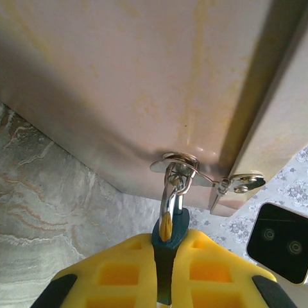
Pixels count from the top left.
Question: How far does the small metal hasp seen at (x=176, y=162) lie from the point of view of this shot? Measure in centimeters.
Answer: The small metal hasp seen at (x=176, y=162) has a depth from the camera of 9.2 cm.

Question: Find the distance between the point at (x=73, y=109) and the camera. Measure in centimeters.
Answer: The range from the camera to the point at (x=73, y=109) is 7.7 cm.

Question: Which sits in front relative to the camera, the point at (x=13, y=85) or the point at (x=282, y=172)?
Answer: When the point at (x=13, y=85) and the point at (x=282, y=172) are compared by distance to the camera, the closer is the point at (x=13, y=85).

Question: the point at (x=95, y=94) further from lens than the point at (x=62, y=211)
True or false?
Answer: False

